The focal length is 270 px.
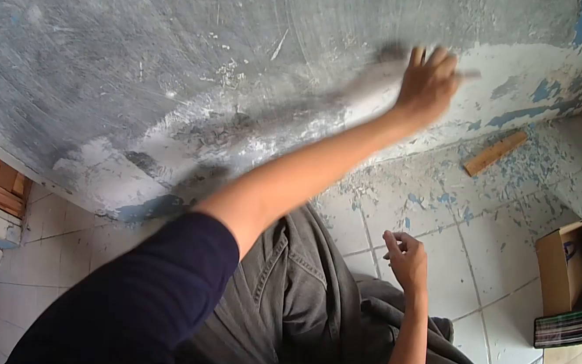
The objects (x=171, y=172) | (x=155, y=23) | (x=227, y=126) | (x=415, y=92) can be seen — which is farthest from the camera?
(x=171, y=172)

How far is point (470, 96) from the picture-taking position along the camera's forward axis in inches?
17.00

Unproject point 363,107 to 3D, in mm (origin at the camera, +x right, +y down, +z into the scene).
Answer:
(122, -125, 434)

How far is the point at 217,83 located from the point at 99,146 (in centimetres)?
25.4

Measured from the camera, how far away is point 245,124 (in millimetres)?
425

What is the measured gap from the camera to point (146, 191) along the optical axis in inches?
21.86

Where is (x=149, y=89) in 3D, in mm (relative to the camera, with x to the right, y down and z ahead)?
(-192, -125, 316)

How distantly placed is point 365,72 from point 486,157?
454mm

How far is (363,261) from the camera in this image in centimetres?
53.3

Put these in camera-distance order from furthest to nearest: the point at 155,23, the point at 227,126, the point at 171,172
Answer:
the point at 171,172, the point at 227,126, the point at 155,23

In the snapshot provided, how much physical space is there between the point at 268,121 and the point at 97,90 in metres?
0.272

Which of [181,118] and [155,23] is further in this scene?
[181,118]

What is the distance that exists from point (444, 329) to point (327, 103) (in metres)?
0.420

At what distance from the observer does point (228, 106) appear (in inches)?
15.05

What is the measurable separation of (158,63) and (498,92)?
625mm

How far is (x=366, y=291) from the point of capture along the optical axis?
16.88 inches

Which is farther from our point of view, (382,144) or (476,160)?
(476,160)

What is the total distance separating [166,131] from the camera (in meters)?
0.400

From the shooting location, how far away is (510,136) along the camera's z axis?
22.38 inches

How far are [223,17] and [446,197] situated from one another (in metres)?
0.568

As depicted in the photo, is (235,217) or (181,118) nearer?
(235,217)

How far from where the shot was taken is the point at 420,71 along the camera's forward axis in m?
0.292

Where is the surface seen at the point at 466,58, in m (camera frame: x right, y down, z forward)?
(0.289, -0.201, 0.342)
